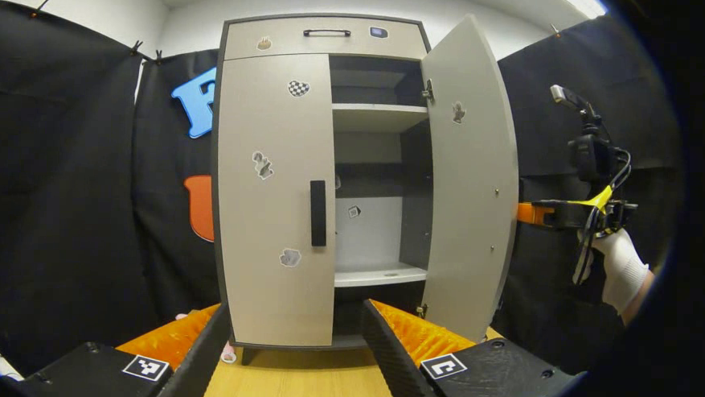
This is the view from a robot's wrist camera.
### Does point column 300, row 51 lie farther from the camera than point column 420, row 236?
No

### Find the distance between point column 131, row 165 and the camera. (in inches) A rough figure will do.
Around 32 inches

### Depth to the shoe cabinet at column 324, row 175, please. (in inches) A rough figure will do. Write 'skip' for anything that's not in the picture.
Around 21 inches

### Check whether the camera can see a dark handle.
Yes

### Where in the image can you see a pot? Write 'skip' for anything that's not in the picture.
skip

